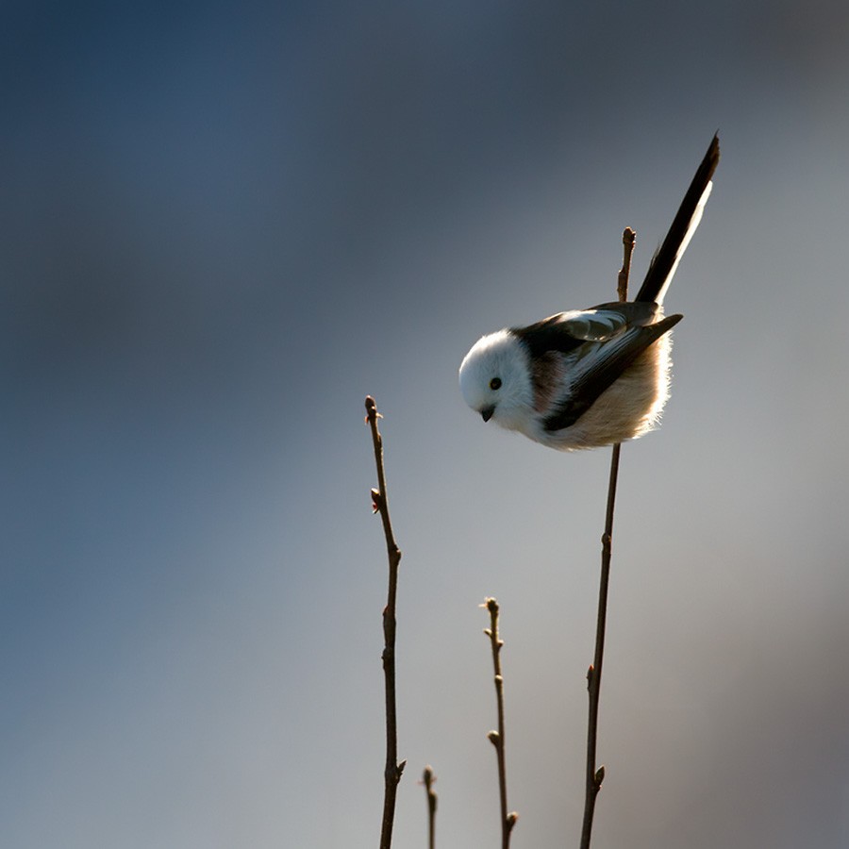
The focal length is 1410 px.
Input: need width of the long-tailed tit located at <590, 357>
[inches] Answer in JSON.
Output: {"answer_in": 2.0}
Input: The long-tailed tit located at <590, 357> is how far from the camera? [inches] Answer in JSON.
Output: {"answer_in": 19.0}
